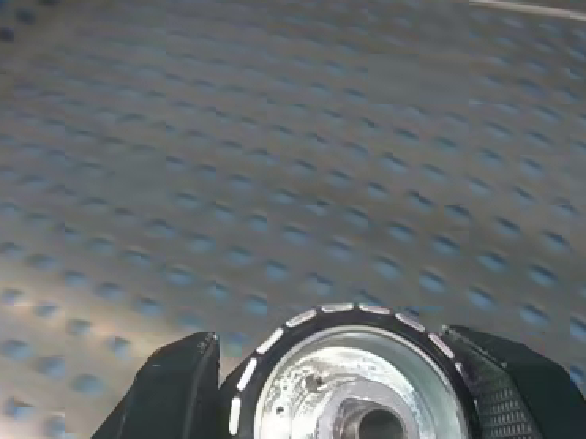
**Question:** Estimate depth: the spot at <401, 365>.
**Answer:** About 3.6 inches

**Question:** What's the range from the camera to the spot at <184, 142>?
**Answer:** About 10.6 inches

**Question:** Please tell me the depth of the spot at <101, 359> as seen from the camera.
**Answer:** About 7.7 inches

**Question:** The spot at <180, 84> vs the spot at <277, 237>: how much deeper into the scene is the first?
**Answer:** About 2.6 inches

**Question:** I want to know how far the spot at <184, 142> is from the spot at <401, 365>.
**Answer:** About 7.7 inches

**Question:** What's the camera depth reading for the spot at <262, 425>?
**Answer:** About 3.3 inches

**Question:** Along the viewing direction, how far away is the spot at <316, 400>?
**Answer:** About 3.5 inches

